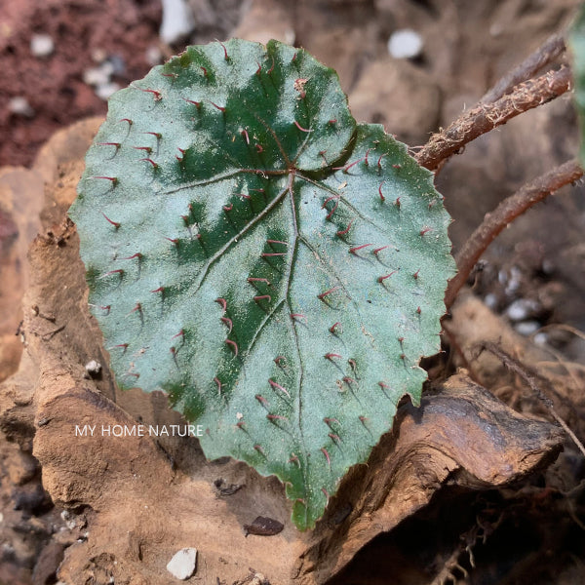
What distance is the reddish plant stem near [493, 115] from the camera at?
A: 0.14 metres
B: 0.09 metres
Answer:
A: 0.14 metres
The spot at pixel [186, 87] — depth?
A: 0.14 metres
B: 0.03 metres
C: 0.07 metres
D: 0.28 metres
Answer:
A: 0.14 metres
i need the depth for the green leaf near [261, 258]
A: 0.05 metres
B: 0.09 metres
C: 0.14 metres
D: 0.03 metres
Answer:
C: 0.14 metres
Taking depth into account, what's the distance between the green leaf near [261, 258] and the reddish plant stem near [493, 115]?
A: 0.10 metres
B: 0.02 metres
C: 0.21 metres
D: 0.05 metres
Answer:
D: 0.05 metres
Camera-to-spot at pixel [245, 268] range?
A: 0.26 metres
B: 0.14 metres
C: 0.08 metres
D: 0.04 metres
Answer:
B: 0.14 metres
What's the camera depth reading for the spot at pixel [136, 480]?
A: 0.33 metres
B: 0.22 metres
C: 0.15 metres
Answer:
C: 0.15 metres
